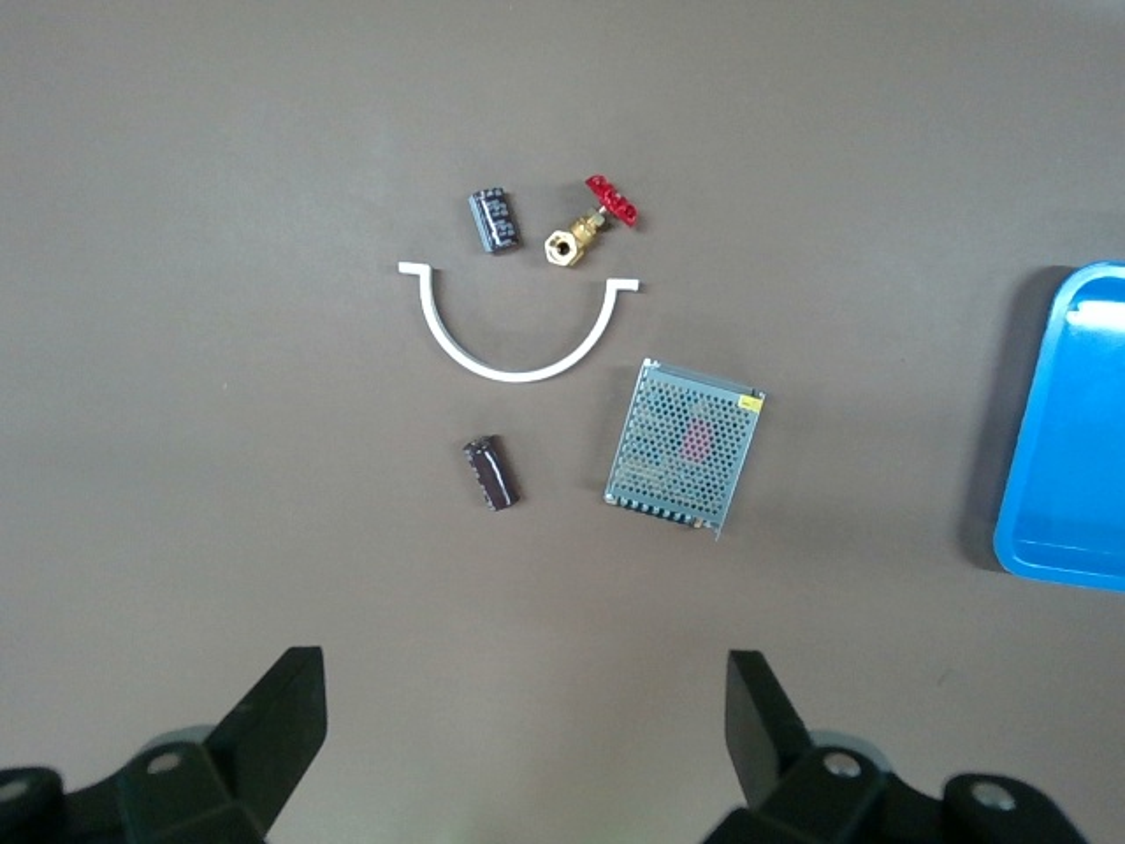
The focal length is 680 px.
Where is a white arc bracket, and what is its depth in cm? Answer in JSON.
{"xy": [616, 285], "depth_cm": 55.5}
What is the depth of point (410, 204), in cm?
57.3
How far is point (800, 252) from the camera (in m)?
0.566
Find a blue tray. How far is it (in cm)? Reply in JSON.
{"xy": [1060, 526], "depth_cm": 59.1}
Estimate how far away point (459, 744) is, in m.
0.658
